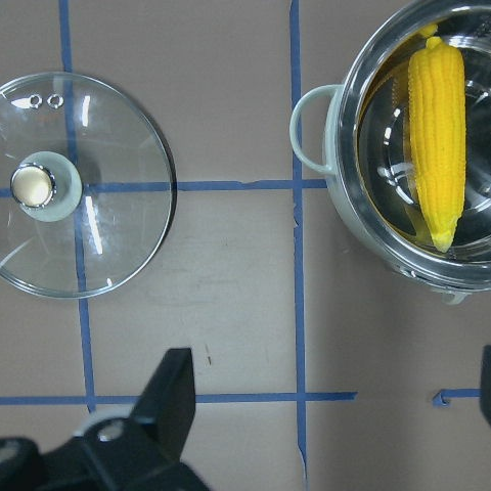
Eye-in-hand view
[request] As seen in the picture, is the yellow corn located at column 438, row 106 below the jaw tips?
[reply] no
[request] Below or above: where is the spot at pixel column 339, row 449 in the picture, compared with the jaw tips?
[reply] below
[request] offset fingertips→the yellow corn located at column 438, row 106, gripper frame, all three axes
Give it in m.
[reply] 0.100 metres right, 0.101 metres up, 0.281 metres forward
